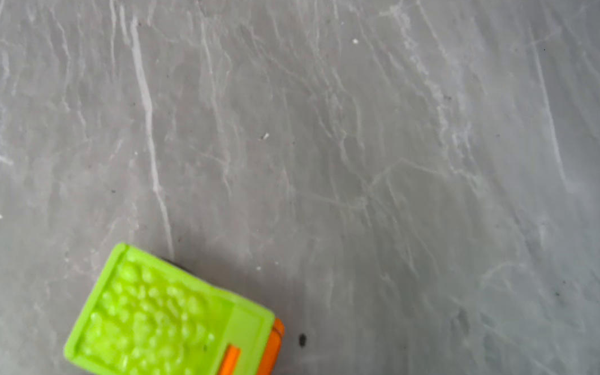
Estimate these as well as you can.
What's the z-distance of the grey floor seen at [392, 102] from the camera? The range from the camera to the grey floor seen at [392, 102] is 14.9 centimeters.
Distance between the spot at [397, 321] and the grey floor seen at [392, 102] please A straight line from the spot at [397, 321] to the grey floor seen at [392, 102] would be 7.1 centimeters long.
How much distance separates the camera from the spot at [102, 178]? The spot at [102, 178] sits 10.5 centimeters from the camera.
